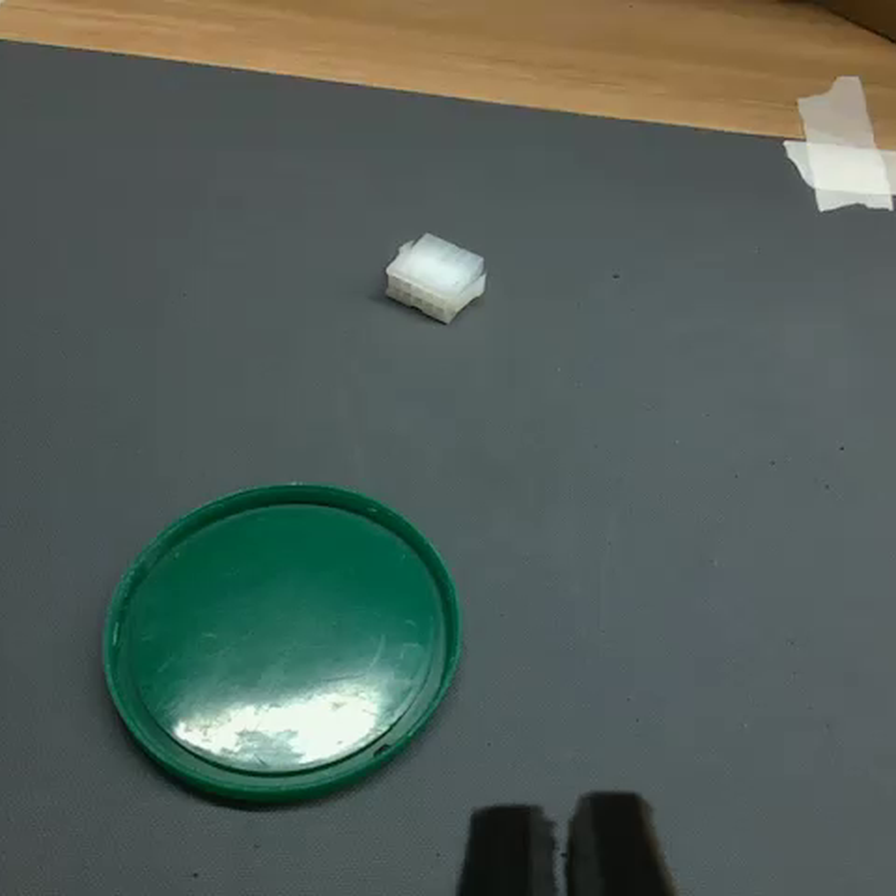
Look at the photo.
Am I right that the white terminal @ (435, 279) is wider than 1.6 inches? no
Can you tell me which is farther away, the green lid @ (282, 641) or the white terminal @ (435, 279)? the white terminal
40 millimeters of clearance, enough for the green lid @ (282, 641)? no
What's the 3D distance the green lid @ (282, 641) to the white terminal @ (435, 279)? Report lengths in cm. approx. 13.6 centimeters
